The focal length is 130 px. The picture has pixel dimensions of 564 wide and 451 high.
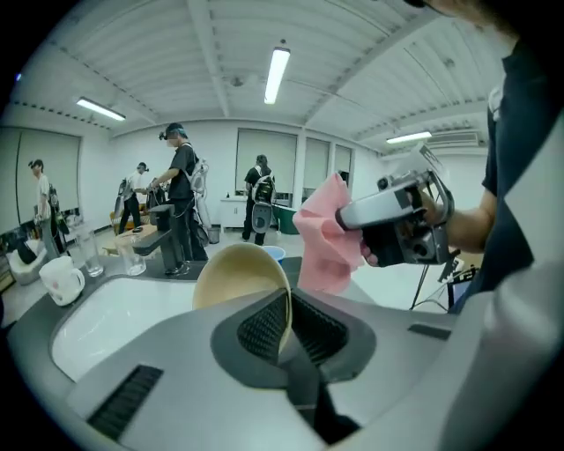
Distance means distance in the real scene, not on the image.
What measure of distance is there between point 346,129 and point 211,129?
144.28 inches

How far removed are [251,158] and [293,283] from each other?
143.10 inches

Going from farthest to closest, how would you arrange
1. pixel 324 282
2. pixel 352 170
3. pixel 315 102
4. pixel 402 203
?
pixel 352 170 → pixel 315 102 → pixel 324 282 → pixel 402 203

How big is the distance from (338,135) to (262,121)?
2177 mm

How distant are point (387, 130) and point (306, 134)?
2116mm

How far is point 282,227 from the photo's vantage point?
3.111 meters

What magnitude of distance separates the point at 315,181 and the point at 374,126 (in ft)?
7.477

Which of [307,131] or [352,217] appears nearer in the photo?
[352,217]

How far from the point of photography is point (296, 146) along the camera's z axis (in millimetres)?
3430

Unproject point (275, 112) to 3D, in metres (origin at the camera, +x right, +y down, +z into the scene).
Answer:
(-0.193, -2.732, 2.675)

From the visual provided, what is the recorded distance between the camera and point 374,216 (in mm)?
118

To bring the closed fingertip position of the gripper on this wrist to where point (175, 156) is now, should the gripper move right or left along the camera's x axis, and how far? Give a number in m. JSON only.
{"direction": "left", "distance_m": 1.098}

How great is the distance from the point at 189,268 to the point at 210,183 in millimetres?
3368

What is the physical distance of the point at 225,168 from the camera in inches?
122.74

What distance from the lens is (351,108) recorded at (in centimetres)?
213.4

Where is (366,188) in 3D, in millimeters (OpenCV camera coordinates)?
(2833, -1210, 4050)

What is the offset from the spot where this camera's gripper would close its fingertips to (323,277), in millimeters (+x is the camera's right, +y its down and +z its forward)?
(42, 11, 43)

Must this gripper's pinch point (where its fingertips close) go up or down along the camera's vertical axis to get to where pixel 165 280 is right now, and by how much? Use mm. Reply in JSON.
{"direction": "down", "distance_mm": 102}

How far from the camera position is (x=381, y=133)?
2.510m

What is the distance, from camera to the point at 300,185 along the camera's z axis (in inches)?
145.60

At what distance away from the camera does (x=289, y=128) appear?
319.2 cm

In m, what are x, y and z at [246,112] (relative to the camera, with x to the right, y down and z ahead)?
(-0.905, -2.747, 2.628)

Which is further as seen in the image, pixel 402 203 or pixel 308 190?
pixel 308 190

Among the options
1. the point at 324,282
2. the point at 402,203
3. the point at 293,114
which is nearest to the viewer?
the point at 402,203

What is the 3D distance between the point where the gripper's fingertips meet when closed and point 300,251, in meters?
2.241

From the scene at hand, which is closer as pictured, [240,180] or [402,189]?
[402,189]

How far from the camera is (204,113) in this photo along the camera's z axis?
2.380m
